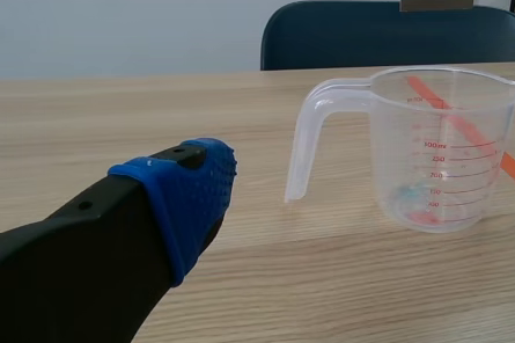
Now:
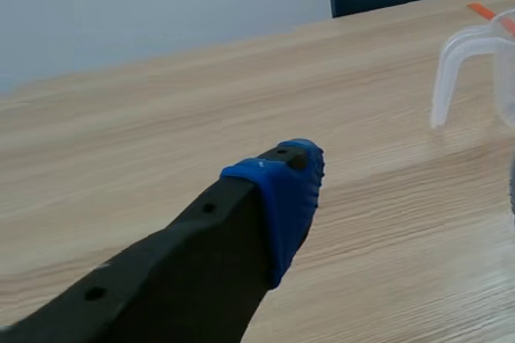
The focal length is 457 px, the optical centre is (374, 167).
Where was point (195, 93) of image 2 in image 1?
[37, 121]
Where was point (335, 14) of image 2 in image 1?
[262, 68]
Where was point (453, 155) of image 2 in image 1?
[297, 243]
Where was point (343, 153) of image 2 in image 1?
hidden
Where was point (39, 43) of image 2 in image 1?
out of view
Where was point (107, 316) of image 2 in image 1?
on the gripper
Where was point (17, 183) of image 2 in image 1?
out of view
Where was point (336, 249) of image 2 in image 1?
out of view
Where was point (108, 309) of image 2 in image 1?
on the gripper
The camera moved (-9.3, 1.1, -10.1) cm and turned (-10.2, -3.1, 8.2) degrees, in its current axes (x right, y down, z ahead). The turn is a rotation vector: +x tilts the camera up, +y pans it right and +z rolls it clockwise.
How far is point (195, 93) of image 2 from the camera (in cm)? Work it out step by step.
Same point in image 1: (37, 121)
Lens distortion: too large to triangulate
Depth by eye ≈ 53.1 cm
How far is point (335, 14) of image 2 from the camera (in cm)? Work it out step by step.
Same point in image 1: (262, 68)
Lens distortion: small
With the camera's turn undone = (262, 68) rotated by (10.2, 3.1, -8.2) degrees = (263, -3)
Shift in x = 263 − 335 = -72 px
Pixels from centre = 263 − 374 = -111 px
Depth = (focal length × move right − pixels from centre × move ahead) ÷ shift = (457 × (-9.3) − (-111) × (-10.1)) ÷ (-72) = (-4250.1 − 1121.1) ÷ (-72) = -5371.2 ÷ (-72) = 74.6 cm
